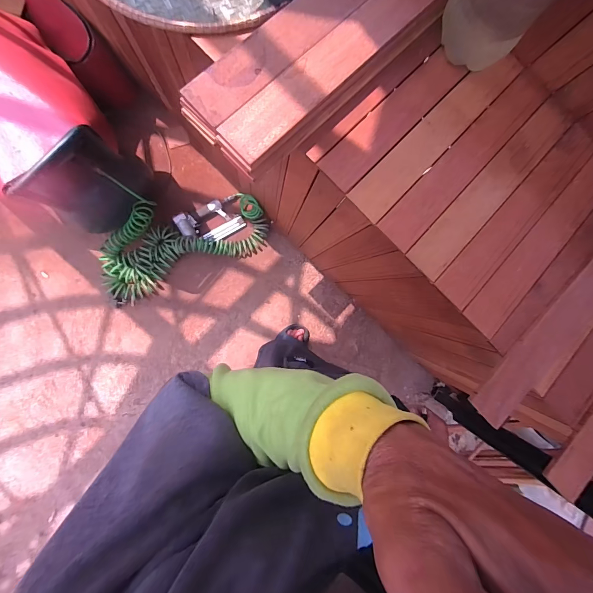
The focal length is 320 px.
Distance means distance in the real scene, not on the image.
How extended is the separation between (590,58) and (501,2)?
0.203 metres

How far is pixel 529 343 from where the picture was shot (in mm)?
520

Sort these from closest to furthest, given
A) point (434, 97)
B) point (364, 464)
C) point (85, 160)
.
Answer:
point (364, 464) → point (434, 97) → point (85, 160)

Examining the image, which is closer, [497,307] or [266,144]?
[266,144]

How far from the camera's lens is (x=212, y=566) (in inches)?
6.74

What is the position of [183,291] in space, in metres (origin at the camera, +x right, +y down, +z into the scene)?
(-0.429, -0.031, 1.283)

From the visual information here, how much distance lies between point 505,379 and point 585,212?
1.110 ft

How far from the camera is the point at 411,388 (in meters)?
1.366

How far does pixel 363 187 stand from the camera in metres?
0.494

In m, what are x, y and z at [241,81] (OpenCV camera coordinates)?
(-0.073, -0.293, 0.414)

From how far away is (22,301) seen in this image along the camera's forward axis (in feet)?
4.092

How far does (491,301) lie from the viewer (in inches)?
20.39

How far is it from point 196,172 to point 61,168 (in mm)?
491

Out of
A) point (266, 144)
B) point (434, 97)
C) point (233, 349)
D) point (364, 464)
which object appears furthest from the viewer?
point (233, 349)

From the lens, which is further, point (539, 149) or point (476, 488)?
point (539, 149)

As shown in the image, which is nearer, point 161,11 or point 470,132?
point 161,11

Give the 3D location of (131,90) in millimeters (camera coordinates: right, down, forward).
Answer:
(-586, -743, 1123)

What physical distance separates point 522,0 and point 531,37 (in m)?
0.159

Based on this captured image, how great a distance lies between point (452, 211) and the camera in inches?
20.13

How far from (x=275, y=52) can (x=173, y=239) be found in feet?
3.031

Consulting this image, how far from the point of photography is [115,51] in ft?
3.296

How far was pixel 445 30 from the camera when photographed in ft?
1.539

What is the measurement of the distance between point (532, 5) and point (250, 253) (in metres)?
1.067
